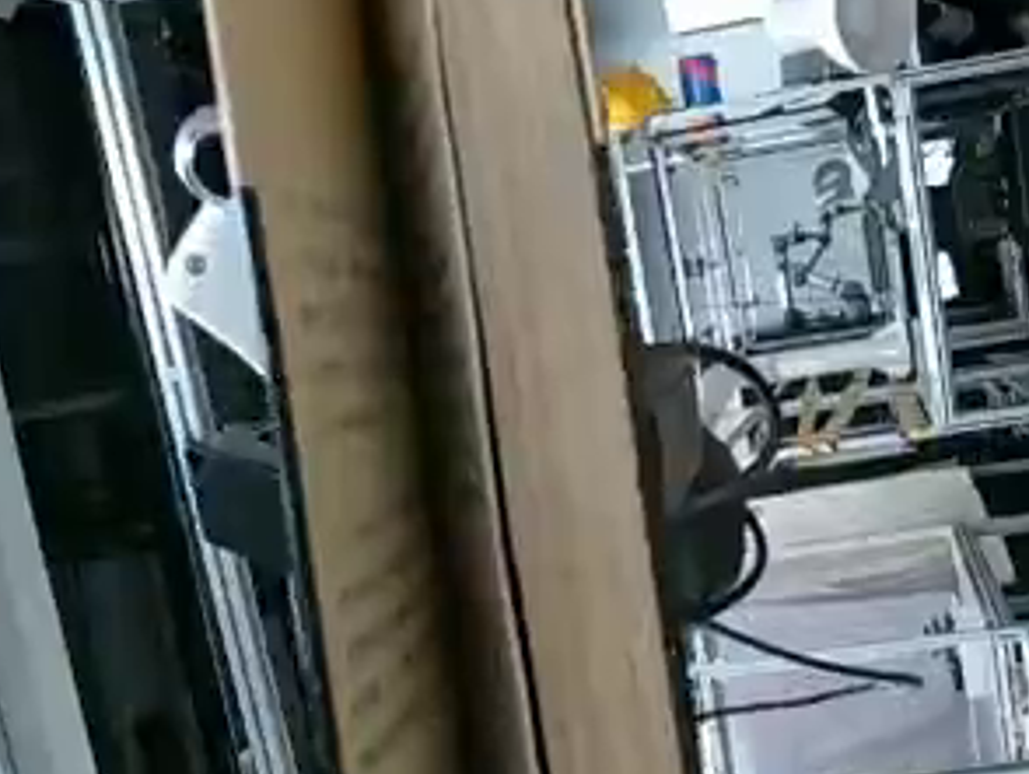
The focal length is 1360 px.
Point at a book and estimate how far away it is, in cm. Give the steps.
Position in the image: (404, 75)
Edges: (301, 541), (643, 486)
Size in pixels = √((643 - 301)² + (541 - 486)²) = 346 px
Real size ≈ 4.8 cm
Depth = focal length · real size / size in pixels = 1360 · 4.8 / 346 = 18.9 cm
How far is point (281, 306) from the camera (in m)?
0.188
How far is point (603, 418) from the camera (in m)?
0.191
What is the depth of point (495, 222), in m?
0.191
